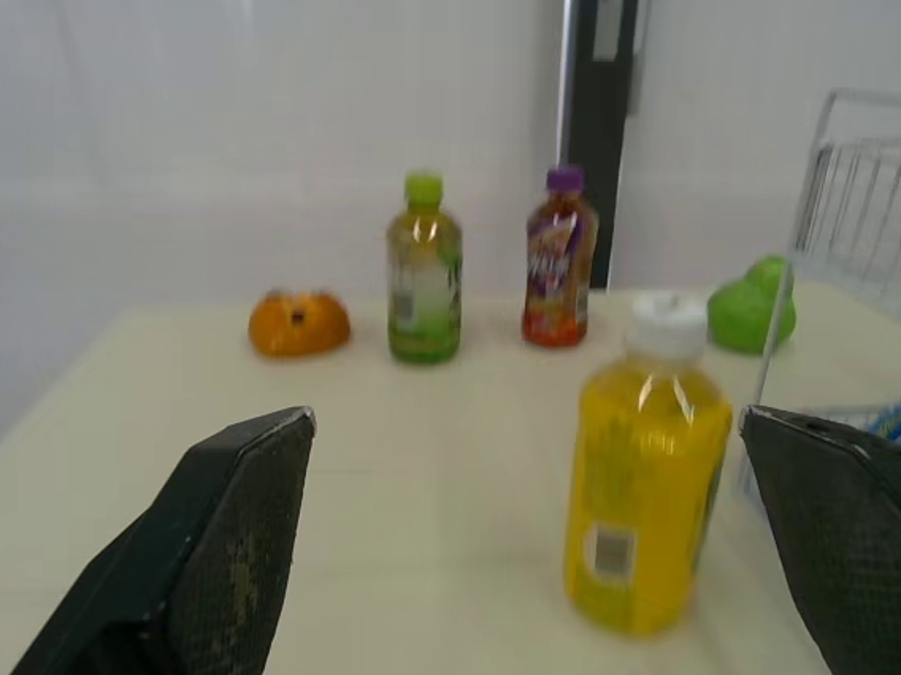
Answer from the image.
[request] How wide must the gripper open to fit around the small yellow bottle at pixel (644, 468)? Tell me briefly.
[reply] About 0.058m.
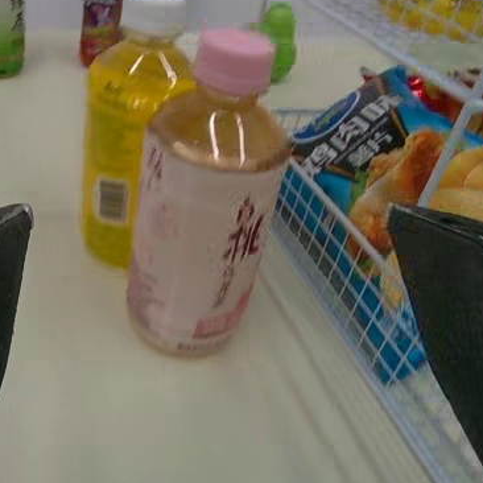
[request] How wide must the gripper open to fit around the peach bottle at pixel (207, 210)? Tell me briefly.
[reply] About 0.058m.
